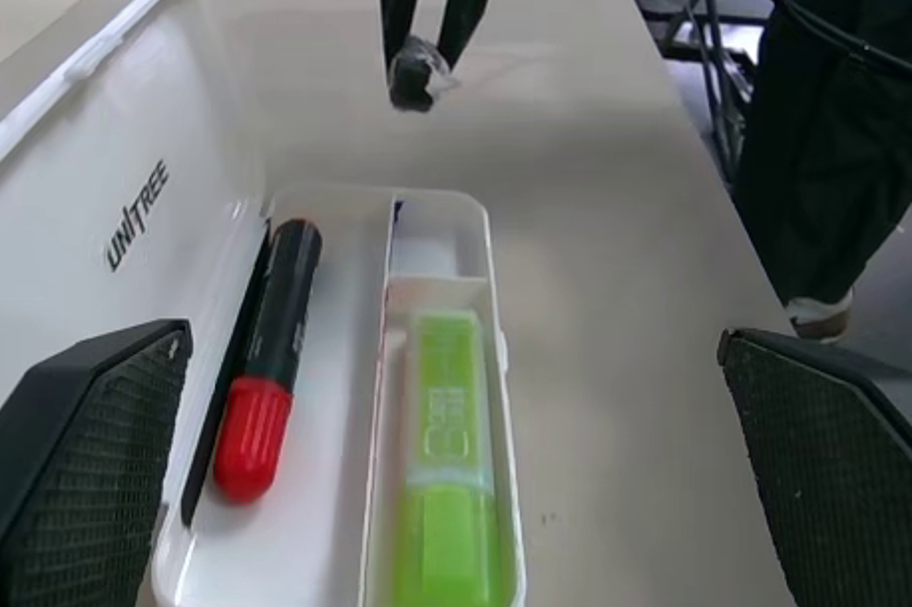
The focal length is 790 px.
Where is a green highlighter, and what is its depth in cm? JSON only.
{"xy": [449, 562], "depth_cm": 17.1}
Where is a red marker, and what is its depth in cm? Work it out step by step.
Pixel: (257, 408)
Edge pixels: (245, 356), (298, 367)
Size in pixels = √((298 - 245)² + (367 - 356)²) = 54 px
Real size ≈ 1.5 cm
Depth = focal length · real size / size in pixels = 790 · 1.5 / 54 = 21.9 cm
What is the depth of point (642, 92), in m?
0.428
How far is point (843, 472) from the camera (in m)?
0.075
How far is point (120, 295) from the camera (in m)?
0.189
